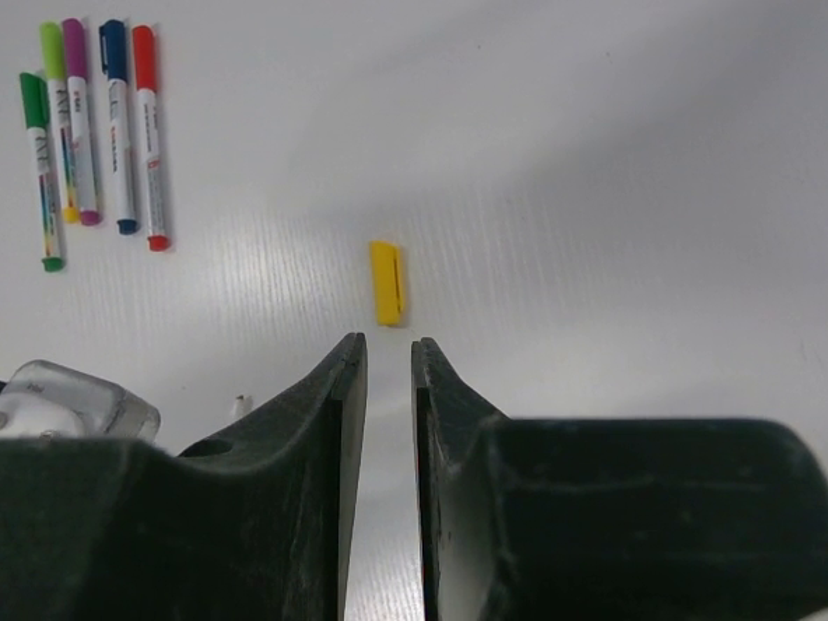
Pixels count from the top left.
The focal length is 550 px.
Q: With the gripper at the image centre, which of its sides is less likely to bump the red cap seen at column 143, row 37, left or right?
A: right
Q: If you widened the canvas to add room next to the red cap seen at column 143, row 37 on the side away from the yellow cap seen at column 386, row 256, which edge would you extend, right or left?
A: left
